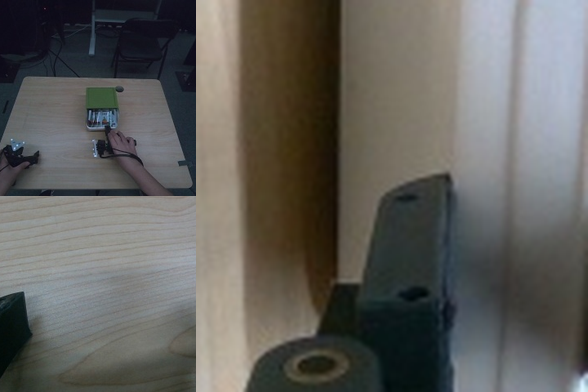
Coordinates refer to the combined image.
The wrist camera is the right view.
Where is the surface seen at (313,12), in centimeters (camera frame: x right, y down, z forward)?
(-1.4, -3.3, 14.4)

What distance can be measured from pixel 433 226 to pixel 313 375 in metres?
0.024

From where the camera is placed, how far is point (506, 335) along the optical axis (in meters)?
0.096

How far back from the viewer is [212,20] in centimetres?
12.0

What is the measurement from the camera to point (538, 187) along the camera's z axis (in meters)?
0.092

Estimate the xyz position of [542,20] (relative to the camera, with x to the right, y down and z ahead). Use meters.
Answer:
(0.017, -0.020, 0.089)

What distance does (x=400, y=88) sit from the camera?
0.111 m

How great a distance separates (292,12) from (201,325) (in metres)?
0.054

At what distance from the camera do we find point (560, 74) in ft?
0.294

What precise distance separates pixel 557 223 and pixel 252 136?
61 millimetres

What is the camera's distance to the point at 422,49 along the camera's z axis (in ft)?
0.335

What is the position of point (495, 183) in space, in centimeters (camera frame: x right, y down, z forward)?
(1.3, -0.2, 9.5)

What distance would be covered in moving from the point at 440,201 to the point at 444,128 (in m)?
0.011

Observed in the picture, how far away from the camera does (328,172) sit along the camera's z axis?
15.6 centimetres

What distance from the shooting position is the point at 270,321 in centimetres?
14.6

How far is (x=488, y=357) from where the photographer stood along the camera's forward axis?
0.319ft
